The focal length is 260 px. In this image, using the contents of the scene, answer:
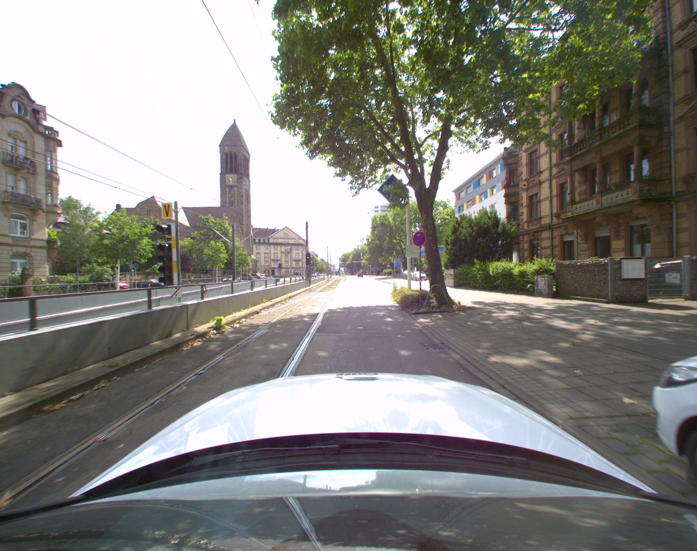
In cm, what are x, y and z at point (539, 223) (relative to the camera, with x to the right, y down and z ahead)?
(1478, -398, 2073)

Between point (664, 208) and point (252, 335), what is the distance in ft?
62.3

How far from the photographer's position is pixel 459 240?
2208cm

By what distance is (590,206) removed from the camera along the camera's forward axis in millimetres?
15269

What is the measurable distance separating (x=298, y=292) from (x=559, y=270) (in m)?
15.2

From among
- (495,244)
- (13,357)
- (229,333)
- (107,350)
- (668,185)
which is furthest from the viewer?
(495,244)

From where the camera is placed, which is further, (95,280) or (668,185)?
(95,280)

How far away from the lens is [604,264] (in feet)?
33.2

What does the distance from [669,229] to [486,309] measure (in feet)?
37.6

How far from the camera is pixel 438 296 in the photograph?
1045 cm

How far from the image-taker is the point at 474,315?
834 cm

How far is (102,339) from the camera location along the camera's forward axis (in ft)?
13.8

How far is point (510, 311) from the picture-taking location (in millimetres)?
8606

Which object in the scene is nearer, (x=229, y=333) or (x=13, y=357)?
(x=13, y=357)

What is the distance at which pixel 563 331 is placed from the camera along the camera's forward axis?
5.83m

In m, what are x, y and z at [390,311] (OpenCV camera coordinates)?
(1.46, 1.46, 10.21)

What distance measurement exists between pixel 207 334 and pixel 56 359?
9.84ft

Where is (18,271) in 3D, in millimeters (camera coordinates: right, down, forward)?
(-31768, -275, 24737)

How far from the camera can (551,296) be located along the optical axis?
12.3 meters

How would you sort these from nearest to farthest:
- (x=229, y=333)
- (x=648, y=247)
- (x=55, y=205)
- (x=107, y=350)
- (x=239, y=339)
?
(x=107, y=350), (x=239, y=339), (x=229, y=333), (x=648, y=247), (x=55, y=205)

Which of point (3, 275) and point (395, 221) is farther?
point (395, 221)

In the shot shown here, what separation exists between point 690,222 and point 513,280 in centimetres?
736

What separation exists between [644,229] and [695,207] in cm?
208
